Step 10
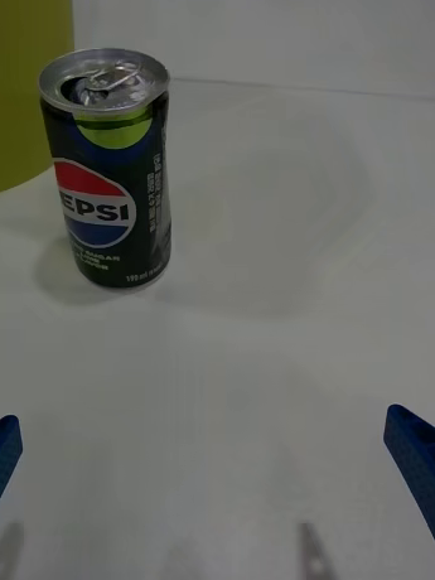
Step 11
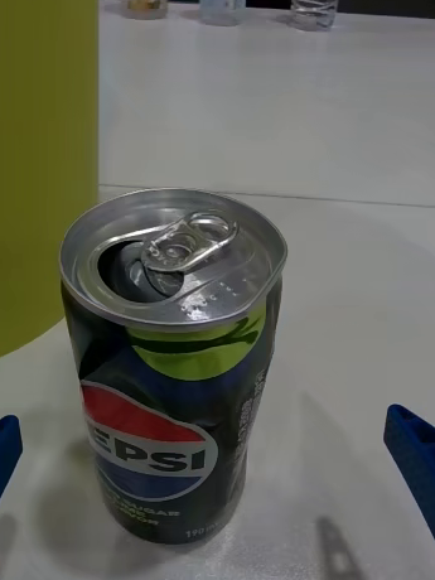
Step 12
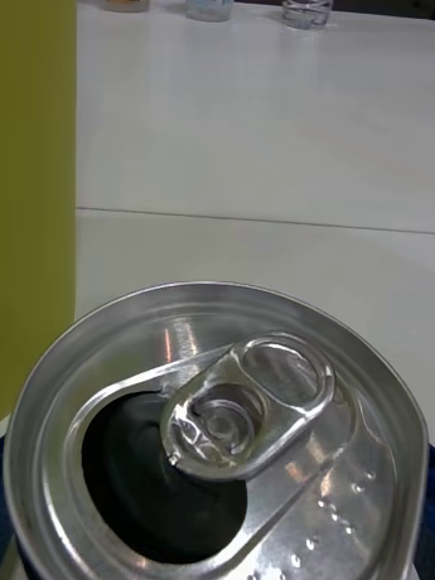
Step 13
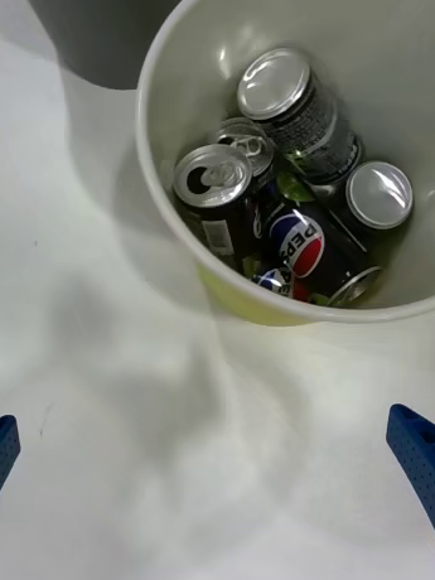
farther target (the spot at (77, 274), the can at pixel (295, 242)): spot at (77, 274)
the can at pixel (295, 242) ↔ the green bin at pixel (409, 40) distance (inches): 5.6
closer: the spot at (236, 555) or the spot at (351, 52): spot at (351, 52)
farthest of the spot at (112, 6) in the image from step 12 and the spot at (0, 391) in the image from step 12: spot at (112, 6) in the image from step 12
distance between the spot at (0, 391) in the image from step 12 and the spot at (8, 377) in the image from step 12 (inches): 0.2
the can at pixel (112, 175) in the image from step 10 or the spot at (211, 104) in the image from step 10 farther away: spot at (211, 104) in the image from step 10
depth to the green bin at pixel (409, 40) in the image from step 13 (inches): 11.8
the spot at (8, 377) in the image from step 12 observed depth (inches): 6.7
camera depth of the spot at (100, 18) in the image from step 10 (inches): 18.7
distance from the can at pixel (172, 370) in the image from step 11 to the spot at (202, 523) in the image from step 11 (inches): 3.0
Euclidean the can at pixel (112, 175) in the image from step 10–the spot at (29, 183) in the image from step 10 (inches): 5.4
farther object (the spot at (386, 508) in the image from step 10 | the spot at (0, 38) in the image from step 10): spot at (0, 38) in the image from step 10
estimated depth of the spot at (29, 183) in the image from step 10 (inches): 12.3
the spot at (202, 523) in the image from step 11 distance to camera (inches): 6.1
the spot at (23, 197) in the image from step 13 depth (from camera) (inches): 18.4
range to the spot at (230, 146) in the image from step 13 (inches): 12.5
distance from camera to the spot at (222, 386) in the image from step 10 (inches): 8.9
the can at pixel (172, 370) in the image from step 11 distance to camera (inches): 4.1
